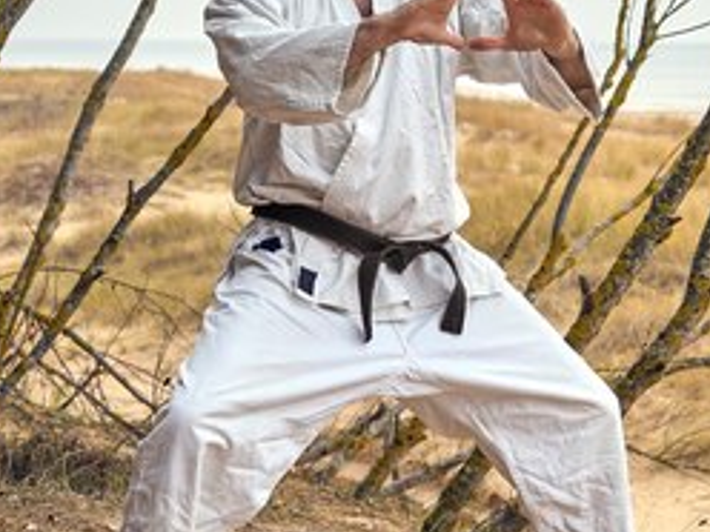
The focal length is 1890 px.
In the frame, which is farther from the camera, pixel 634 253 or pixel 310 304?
pixel 634 253

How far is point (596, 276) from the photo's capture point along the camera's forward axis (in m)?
13.9

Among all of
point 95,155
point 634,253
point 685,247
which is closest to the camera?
point 634,253

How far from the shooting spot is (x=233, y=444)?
3.14 metres

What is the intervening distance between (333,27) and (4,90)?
31.4 metres

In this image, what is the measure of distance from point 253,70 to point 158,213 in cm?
1364

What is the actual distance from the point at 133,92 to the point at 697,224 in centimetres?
1634

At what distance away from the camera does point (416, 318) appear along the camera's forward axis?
339 centimetres

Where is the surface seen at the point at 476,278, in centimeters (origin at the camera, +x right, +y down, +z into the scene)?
(22, 2, 346)

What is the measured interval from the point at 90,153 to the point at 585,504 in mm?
17396

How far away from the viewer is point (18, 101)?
3009 centimetres

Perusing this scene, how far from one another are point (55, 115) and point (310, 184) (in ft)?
81.3

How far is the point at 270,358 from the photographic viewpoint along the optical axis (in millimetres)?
3184

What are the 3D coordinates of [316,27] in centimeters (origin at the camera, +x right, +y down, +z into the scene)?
(-6, -40, 318)

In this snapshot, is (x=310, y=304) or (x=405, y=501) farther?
(x=405, y=501)

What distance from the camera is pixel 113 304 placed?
531 inches

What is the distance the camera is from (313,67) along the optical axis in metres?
3.11

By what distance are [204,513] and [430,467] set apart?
2.71 m

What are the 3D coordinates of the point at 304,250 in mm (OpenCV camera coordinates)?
(-88, -28, 3359)

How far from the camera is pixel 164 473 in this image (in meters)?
3.10

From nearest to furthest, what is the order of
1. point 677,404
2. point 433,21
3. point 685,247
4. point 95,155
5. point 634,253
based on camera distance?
point 433,21 < point 634,253 < point 677,404 < point 685,247 < point 95,155

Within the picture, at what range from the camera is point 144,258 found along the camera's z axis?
50.0 ft

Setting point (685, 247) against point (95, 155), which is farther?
point (95, 155)
